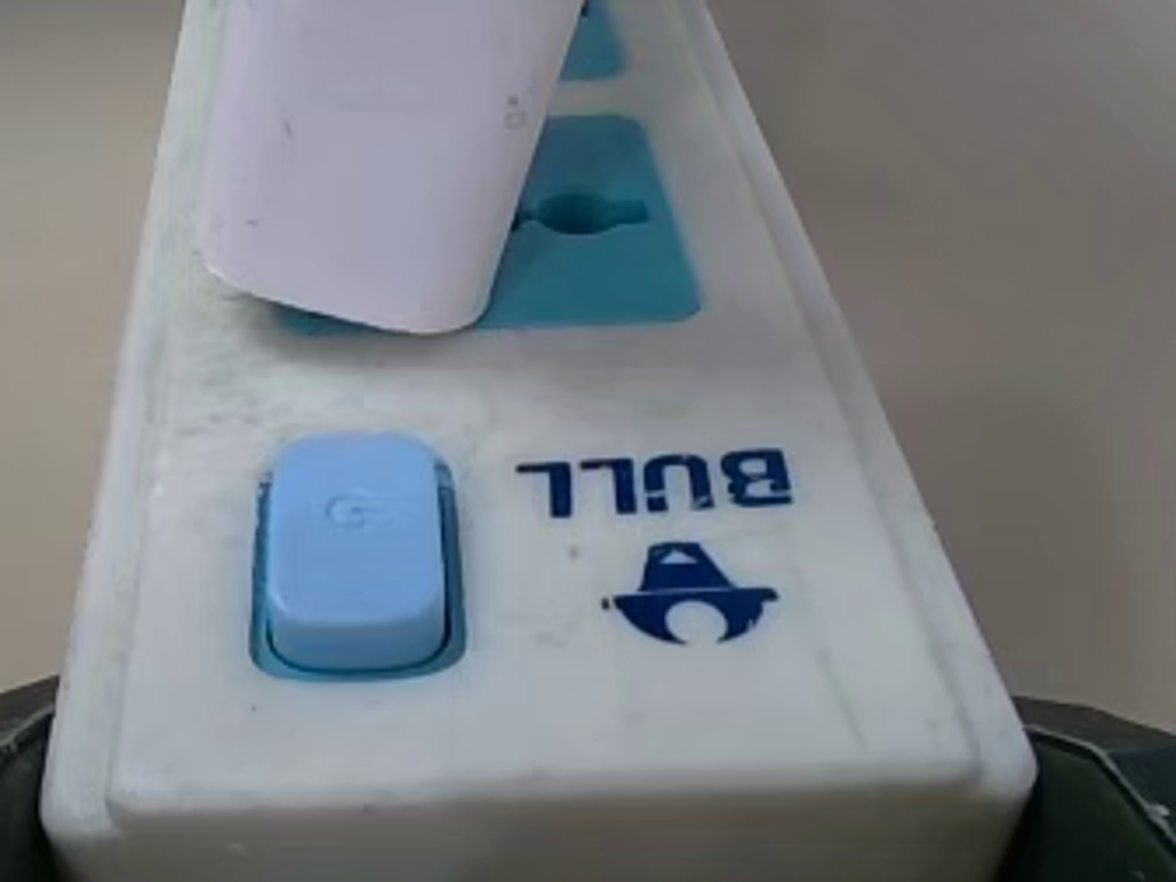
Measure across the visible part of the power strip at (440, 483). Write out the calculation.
Physical size ≈ 5.5 cm
Edges: (77, 611), (850, 340)
Size in the image = √((850 - 77)² + (611 - 340)²) = 819 px
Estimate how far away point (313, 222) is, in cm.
9.1
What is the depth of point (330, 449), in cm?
8.5
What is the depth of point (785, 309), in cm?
9.8
